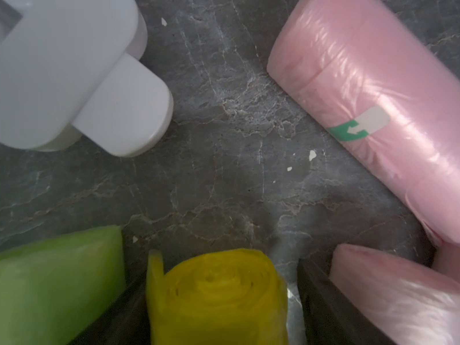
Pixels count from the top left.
> To bring the white plastic gadget to the longer pink roll near (388, 119), should the robot move it toward the left or the right side of the image?
right
> Is the white plastic gadget located up or down from the green roll near (38, 287), as seen in the picture?
up
> in this photo, which way does the longer pink roll near (388, 119) have to slide to end up at the green roll near (38, 287): right or left?
left
> With the green roll near (38, 287) as the fixed target, is the longer pink roll near (388, 119) moved down or up in the image?
down
